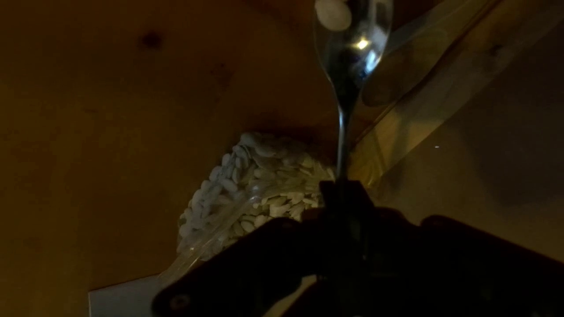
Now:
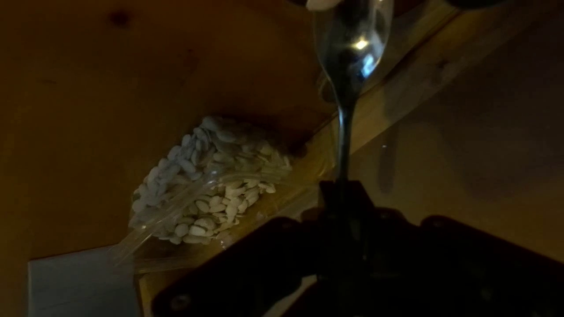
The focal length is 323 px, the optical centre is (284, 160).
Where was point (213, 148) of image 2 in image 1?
[254, 164]
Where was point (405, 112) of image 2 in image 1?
[457, 108]
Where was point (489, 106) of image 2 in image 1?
[560, 87]
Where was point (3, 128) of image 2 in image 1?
[56, 160]
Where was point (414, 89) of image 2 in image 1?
[465, 81]
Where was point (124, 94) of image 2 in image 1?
[162, 117]
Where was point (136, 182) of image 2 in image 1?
[181, 207]
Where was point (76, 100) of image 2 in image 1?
[119, 126]
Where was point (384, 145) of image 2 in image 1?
[437, 146]
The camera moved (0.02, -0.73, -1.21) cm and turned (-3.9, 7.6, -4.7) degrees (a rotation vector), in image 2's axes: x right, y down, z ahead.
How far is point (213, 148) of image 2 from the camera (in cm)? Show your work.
Same point in image 1: (254, 164)
Lens distortion: small
Without the rotation = (254, 164) rotated by (3.9, -7.6, 4.7) degrees = (211, 138)
Disparity in y = 138 - 148 = -10 px
Pixels from centre = 138 - 160 = -22 px
Depth = (focal length × move down - pixels from centre × move ahead) / disparity = (323 × (-0.73) - (-22) × (-1.21)) / (-10) = (-235.79 - 26.62) / (-10) = -262.41 / (-10) = 26.2 cm
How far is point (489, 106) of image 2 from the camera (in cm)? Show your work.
Same point in image 1: (560, 87)
Lens distortion: small
Without the rotation = (560, 87) rotated by (3.9, -7.6, 4.7) degrees = (502, 91)
Disparity in y = 91 - 106 = -15 px
Pixels from centre = 91 - 160 = -69 px
Depth = (focal length × move down - pixels from centre × move ahead) / disparity = (323 × (-0.73) - (-69) × (-1.21)) / (-15) = (-235.79 - 83.49) / (-15) = -319.28 / (-15) = 21.3 cm
